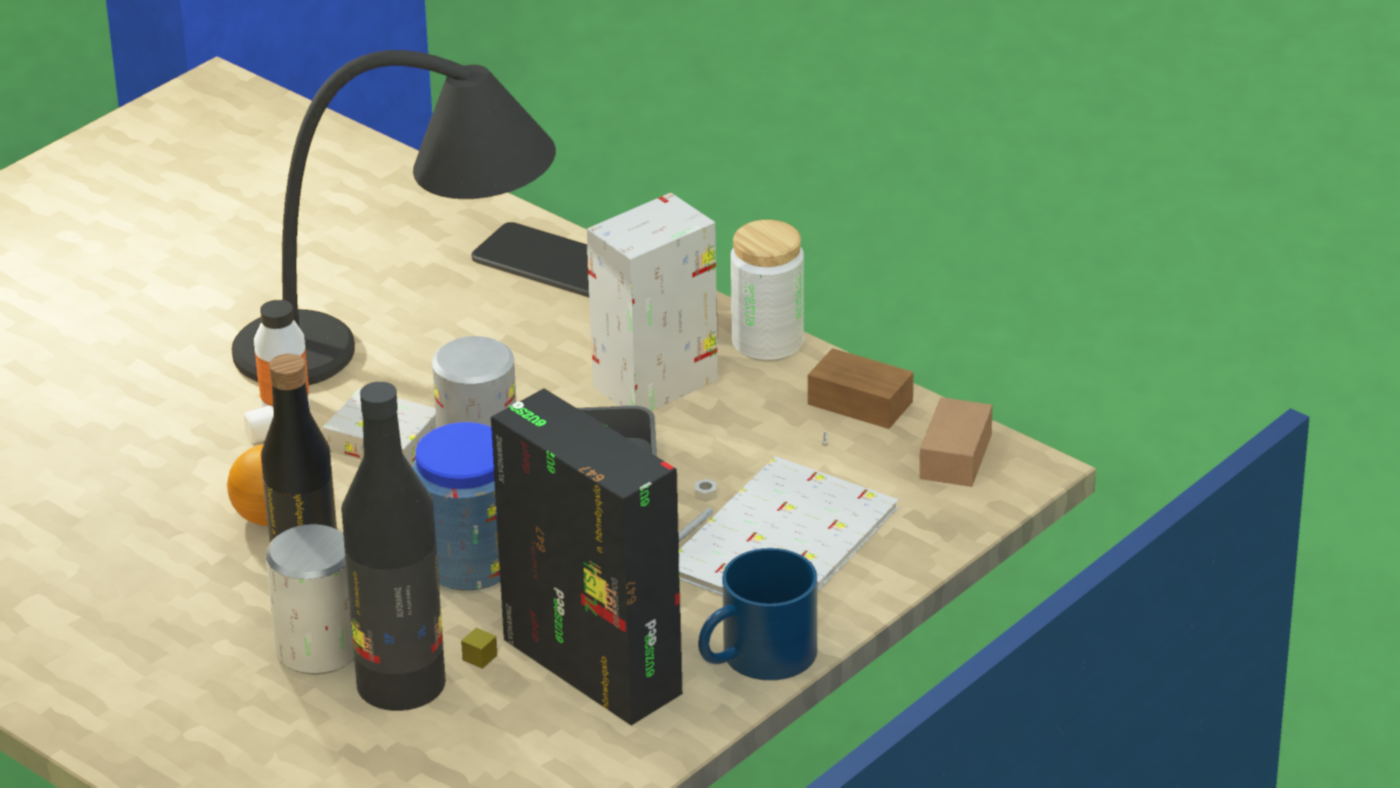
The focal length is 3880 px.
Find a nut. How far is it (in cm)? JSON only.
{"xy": [705, 490], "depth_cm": 348.8}
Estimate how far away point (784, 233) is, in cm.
362.9
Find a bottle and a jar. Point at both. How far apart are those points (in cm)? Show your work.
Bottle: pixel (391, 567), depth ≈ 317.0 cm
Jar: pixel (462, 503), depth ≈ 332.9 cm
Gap across the image ≈ 6.8 cm
Depth gap = 332.9 − 317.0 = 15.9 cm
Total distance = √(gap across the image² + depth gap²) = √(6.8² + 15.9²) = 17.3 cm
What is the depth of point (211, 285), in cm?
379.6
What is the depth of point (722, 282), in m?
5.241
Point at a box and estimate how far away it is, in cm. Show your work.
Pixel: (653, 303)
Edge pixels: (649, 202), (657, 407)
Size in the image = √((657 − 649)² + (407 − 202)²) = 205 px
Real size ≈ 19.3 cm
Distance = focal length × real size / size in the image = 3880 × 19.3 / 205 = 365.3 cm
